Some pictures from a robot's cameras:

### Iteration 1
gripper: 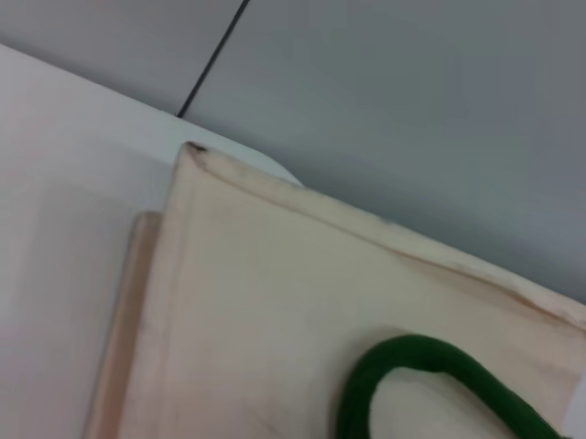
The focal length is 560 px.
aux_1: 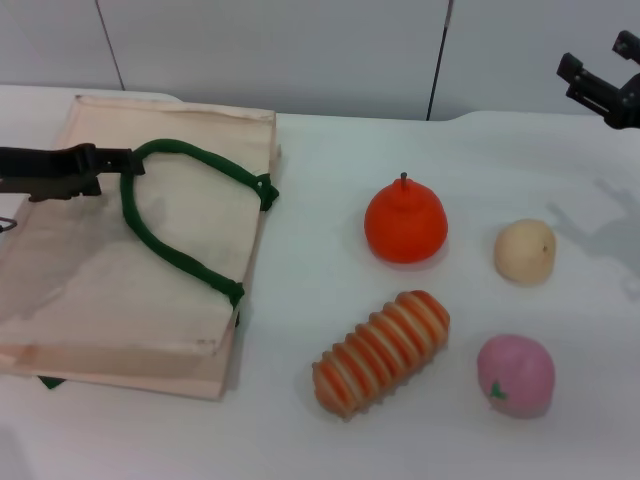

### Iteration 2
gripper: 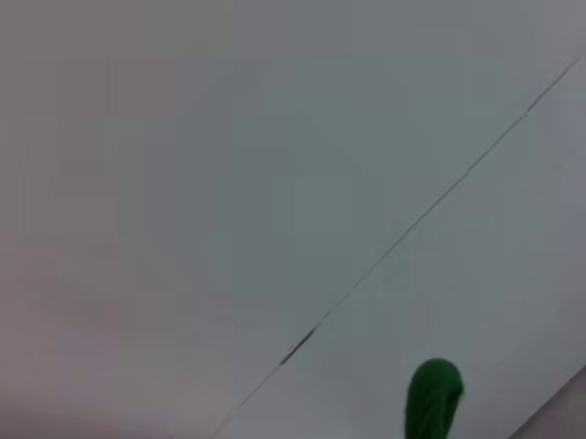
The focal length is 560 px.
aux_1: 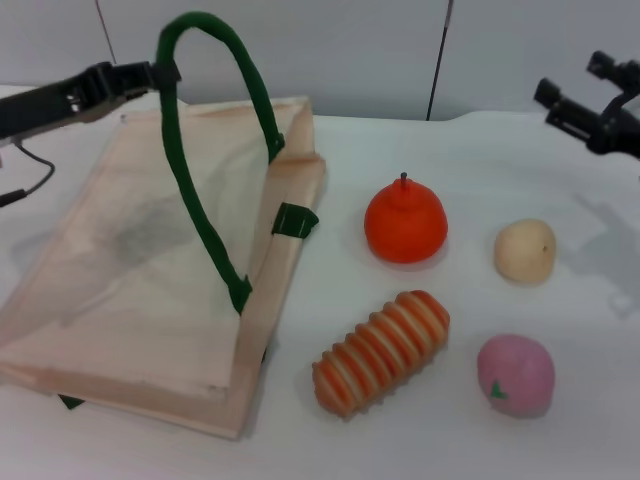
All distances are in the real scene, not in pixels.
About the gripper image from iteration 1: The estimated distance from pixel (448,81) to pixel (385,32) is 1.9 inches.
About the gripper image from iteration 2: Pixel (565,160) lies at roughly 20.7 inches from the camera.
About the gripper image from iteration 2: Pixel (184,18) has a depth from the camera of 12.0 inches.
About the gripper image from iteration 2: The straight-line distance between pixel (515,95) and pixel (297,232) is 7.9 inches.
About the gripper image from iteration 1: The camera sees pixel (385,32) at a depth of 11.0 inches.
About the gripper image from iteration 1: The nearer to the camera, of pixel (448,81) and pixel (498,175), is pixel (448,81).
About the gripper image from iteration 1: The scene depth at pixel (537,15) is 10.8 inches.
